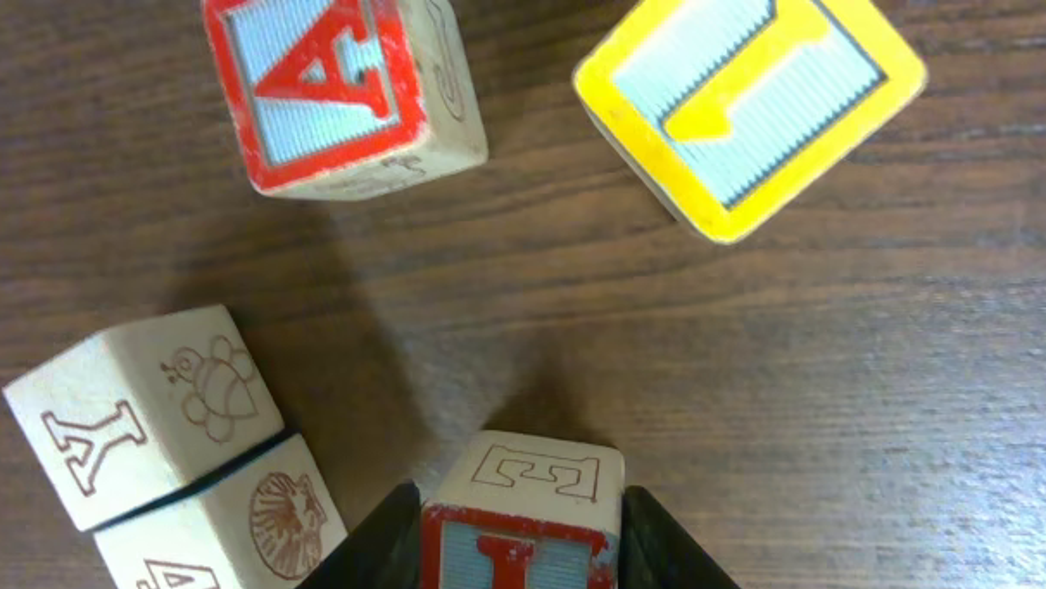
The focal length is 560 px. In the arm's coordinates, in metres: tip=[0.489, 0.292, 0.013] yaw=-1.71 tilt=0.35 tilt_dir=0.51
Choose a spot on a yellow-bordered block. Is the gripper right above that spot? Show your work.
Yellow-bordered block: at (736, 88)
Going straight down, the gripper lands at: (516, 515)
Gap right in the picture ~ 0.030 m
Gap up in the picture ~ 0.065 m
Picture right, in the arm's axes = (cos(yaw), sin(yaw)) = (cos(-1.71), sin(-1.71)) = (-0.139, -0.990)
Picture up, in the arm's axes = (-sin(yaw), cos(yaw)) = (0.990, -0.139)
Move = gap right * picture right + gap up * picture up = 0.030 * (-0.139, -0.990) + 0.065 * (0.990, -0.139) = (0.060, -0.039) m
New position = tip + move = (0.489, 0.292) + (0.060, -0.039) = (0.549, 0.253) m
Distance to move = sqrt(0.060**2 + (-0.039)**2) = 0.072 m
Lined up (within 0.02 m)? 0.072 >= 0.02, so no
